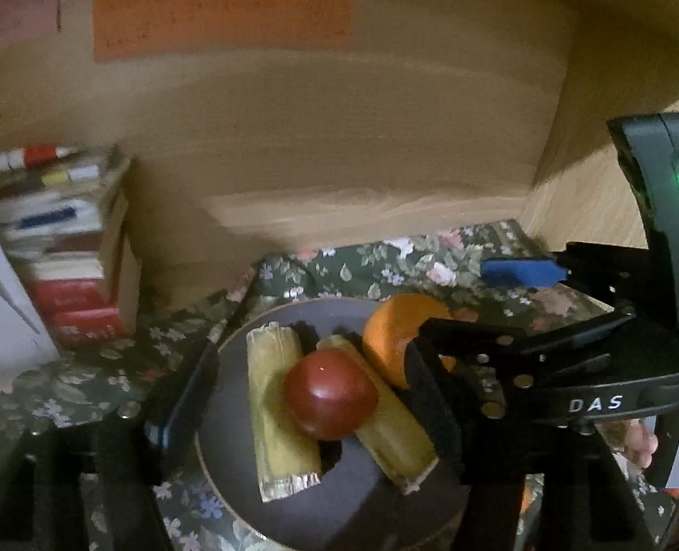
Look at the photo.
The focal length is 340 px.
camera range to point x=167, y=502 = 5.8 in
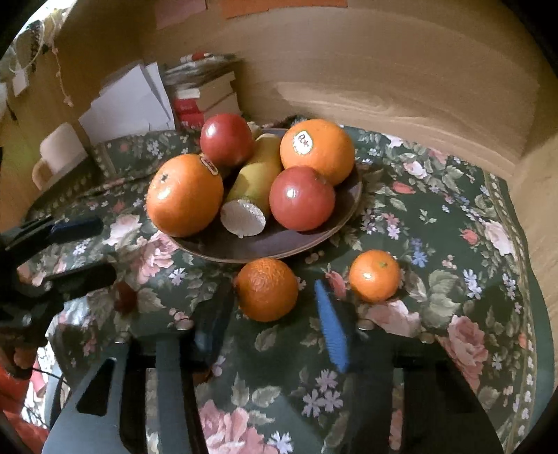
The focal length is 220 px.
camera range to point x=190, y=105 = 11.0 in
